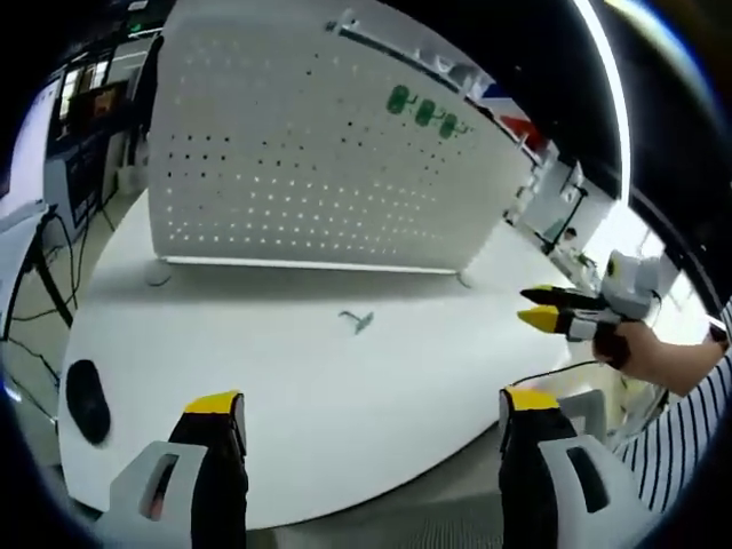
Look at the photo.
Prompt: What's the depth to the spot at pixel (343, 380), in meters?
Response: 0.294 meters

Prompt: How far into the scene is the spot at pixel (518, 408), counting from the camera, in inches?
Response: 3.0 inches

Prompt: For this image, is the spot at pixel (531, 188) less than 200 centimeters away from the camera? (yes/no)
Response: no

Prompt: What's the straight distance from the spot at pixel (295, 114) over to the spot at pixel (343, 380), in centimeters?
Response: 34.5 centimeters

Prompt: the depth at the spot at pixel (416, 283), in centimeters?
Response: 53.3 centimeters

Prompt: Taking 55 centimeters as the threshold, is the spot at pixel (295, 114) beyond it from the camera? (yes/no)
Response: no

